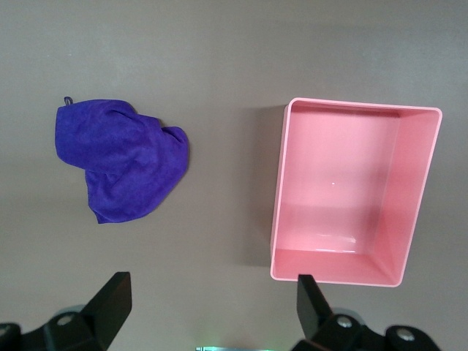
How much is the width of the cloth? Answer: 24.8 centimetres
In this picture, how far from the camera is the cloth? Answer: 55.2 centimetres
